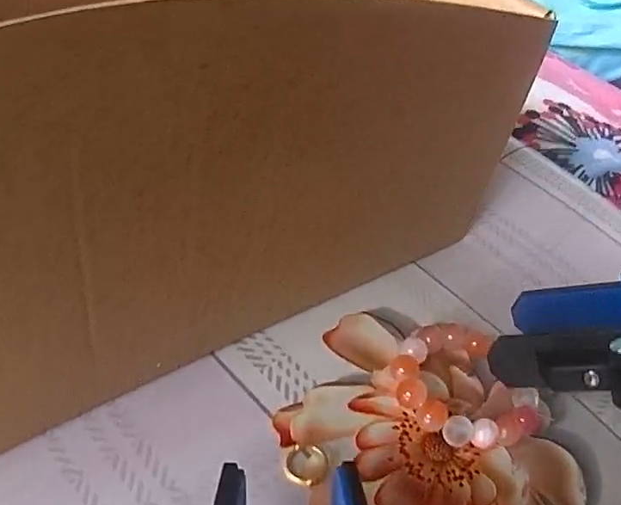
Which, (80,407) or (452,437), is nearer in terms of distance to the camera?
(80,407)

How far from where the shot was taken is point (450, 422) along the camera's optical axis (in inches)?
6.33

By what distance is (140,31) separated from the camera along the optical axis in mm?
80

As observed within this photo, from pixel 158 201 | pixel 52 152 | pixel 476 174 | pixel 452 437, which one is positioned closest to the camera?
pixel 52 152

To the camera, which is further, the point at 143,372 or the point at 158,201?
the point at 143,372

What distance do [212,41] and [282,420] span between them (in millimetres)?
107

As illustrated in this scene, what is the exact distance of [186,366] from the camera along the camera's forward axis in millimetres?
159

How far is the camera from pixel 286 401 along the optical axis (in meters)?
0.156

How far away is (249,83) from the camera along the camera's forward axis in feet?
0.340

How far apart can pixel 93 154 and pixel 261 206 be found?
0.051 m

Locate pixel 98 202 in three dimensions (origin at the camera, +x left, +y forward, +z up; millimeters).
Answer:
(41, 98, 11)

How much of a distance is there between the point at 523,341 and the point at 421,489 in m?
0.056

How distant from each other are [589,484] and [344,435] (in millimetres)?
89

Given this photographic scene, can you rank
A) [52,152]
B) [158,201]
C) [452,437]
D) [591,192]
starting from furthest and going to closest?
[591,192], [452,437], [158,201], [52,152]

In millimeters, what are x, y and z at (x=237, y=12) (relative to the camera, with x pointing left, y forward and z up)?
(12, 90, 45)

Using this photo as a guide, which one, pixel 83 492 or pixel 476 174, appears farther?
pixel 476 174

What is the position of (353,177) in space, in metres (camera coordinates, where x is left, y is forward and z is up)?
(-0.012, 0.151, 0.022)

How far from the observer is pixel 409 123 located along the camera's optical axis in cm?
15.0

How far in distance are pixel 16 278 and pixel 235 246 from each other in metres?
0.057

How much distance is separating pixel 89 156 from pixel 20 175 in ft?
0.043

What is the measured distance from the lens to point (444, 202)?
0.200m

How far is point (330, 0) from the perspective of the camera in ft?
0.333

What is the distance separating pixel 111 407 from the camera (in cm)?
14.2
